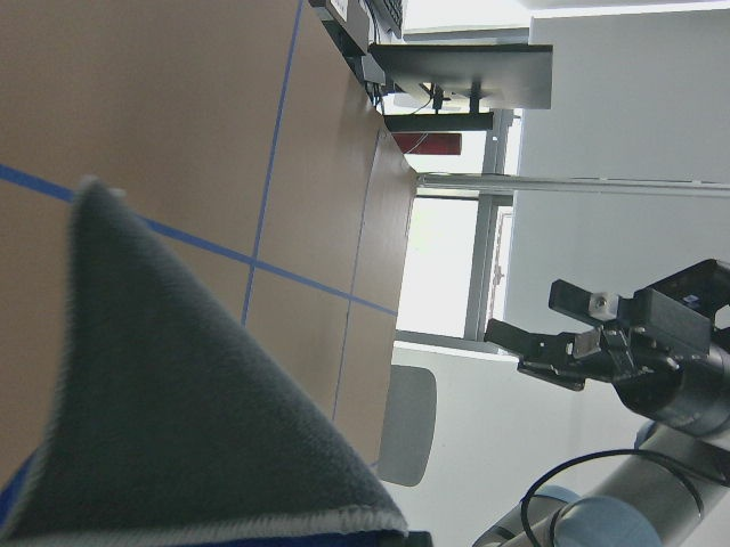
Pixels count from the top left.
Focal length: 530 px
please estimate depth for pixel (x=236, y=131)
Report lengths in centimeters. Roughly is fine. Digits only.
64

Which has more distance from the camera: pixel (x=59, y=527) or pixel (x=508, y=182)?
pixel (x=508, y=182)

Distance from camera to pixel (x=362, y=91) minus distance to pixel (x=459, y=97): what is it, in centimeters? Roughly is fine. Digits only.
-20

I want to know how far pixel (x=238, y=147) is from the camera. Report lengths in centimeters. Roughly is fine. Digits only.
65

